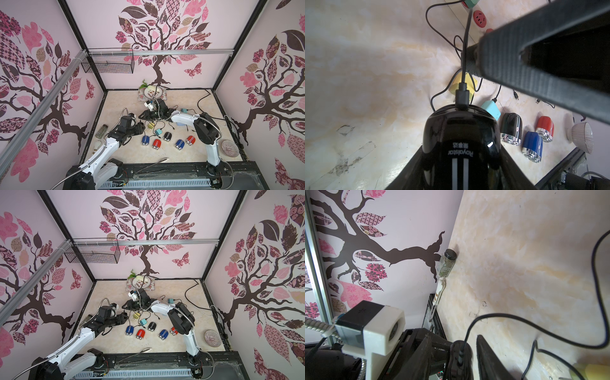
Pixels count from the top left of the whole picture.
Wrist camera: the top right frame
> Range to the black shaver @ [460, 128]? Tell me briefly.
About 0.066 metres from the camera.
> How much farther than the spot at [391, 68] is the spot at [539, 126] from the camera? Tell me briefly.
Estimated 0.174 metres.
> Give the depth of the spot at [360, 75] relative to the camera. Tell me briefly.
About 0.146 metres.
